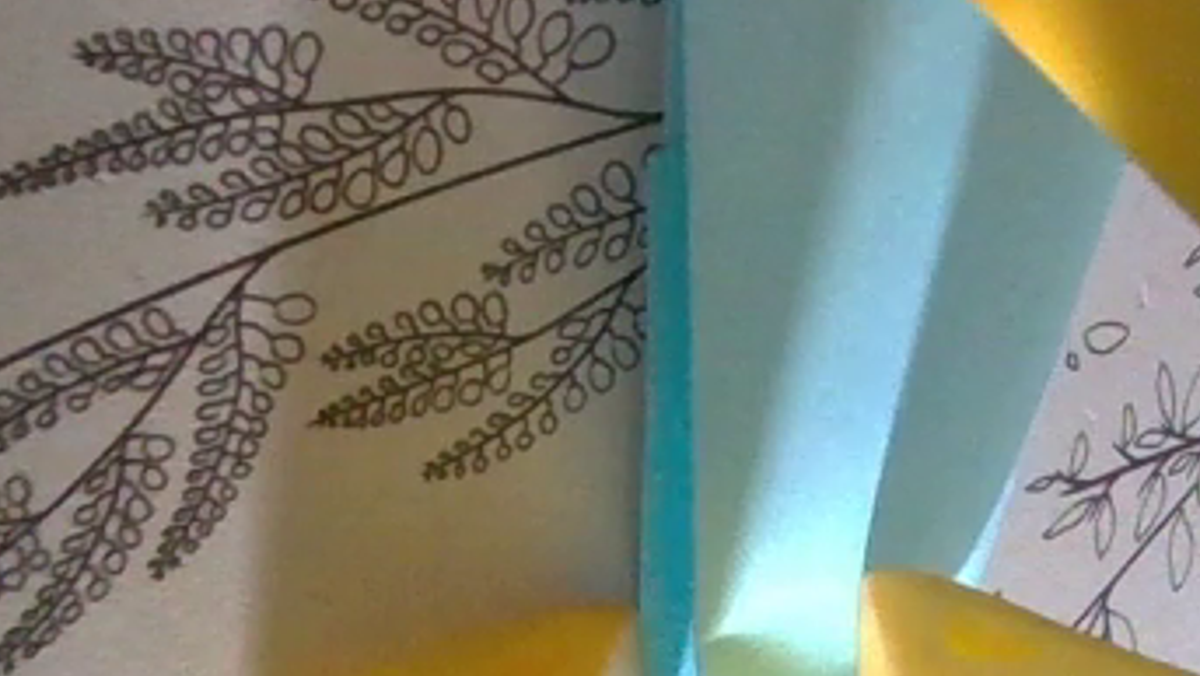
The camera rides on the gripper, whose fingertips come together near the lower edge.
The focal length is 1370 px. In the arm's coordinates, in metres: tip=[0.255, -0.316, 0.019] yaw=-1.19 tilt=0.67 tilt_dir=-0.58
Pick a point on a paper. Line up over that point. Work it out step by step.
Paper: pixel (795, 180)
Going straight down, the gripper lands at: (733, 637)
Offset right in the image ≈ 0.005 m
Offset up in the image ≈ 0.032 m
Image right, in the arm's axes = (cos(yaw), sin(yaw)) = (cos(-1.19), sin(-1.19)) = (0.372, -0.928)
Image up, in the arm's axes = (-sin(yaw), cos(yaw)) = (0.928, 0.372)
Move = offset right × image right + offset up × image up = 0.005 × (0.372, -0.928) + 0.032 × (0.928, 0.372) = (0.032, 0.007) m
Target = tip + move = (0.255, -0.316) + (0.032, 0.007) = (0.287, -0.309) m
Distance to move = √(0.032² + 0.007²) = 0.033 m
Already lined up (within 0.02 m)? 0.033 ≥ 0.02, so no
